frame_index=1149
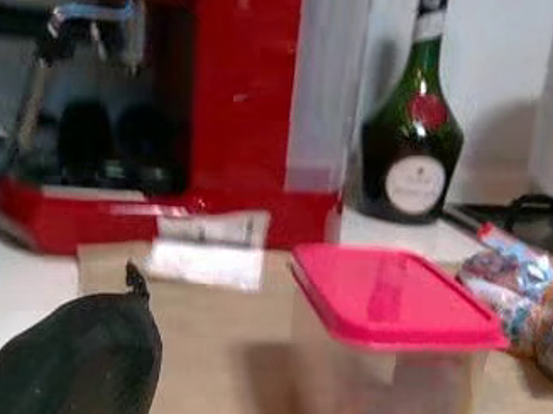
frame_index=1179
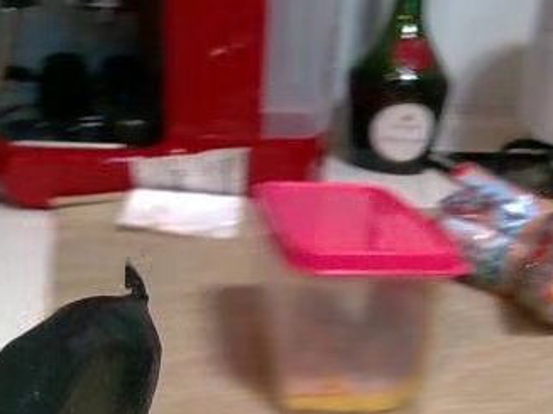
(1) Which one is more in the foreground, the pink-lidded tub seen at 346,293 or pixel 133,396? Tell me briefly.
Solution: Pixel 133,396, it seems.
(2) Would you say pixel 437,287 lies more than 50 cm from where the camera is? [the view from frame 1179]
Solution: No.
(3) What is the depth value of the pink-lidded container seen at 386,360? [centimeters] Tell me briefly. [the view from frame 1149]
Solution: Around 22.6 cm.
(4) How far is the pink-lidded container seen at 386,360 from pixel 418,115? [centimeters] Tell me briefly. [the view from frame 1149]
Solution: 43.0 cm or so.
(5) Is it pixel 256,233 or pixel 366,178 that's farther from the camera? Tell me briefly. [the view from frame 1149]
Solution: I think pixel 366,178.
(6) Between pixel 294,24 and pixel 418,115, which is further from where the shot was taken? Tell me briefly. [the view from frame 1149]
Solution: Pixel 418,115 sits farther back.
